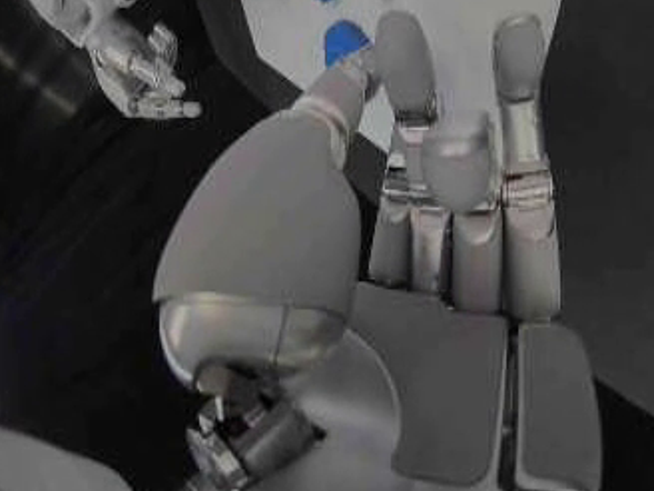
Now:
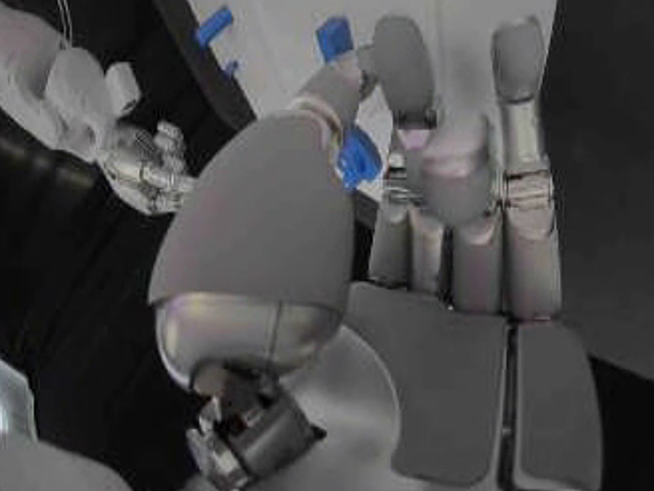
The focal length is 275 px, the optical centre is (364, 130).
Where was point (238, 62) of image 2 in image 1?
out of view
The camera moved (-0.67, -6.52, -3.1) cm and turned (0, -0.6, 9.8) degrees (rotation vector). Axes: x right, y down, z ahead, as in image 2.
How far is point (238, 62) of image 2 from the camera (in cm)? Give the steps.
Same point in image 1: out of view, so can't triangulate
Depth by eye: about 31.6 cm
